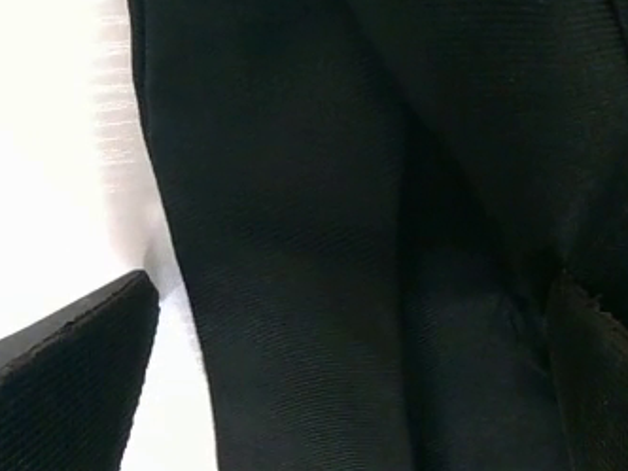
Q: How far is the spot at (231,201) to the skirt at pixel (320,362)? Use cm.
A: That's roughly 3.7 centimeters.
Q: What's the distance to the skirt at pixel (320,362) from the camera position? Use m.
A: The skirt at pixel (320,362) sits about 0.148 meters away.
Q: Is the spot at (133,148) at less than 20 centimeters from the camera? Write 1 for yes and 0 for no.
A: 1
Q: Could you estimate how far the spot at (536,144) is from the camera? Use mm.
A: Approximately 123 millimeters.
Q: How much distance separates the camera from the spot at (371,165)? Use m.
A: That's 0.129 meters.
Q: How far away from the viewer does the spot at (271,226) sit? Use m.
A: Looks like 0.137 meters.
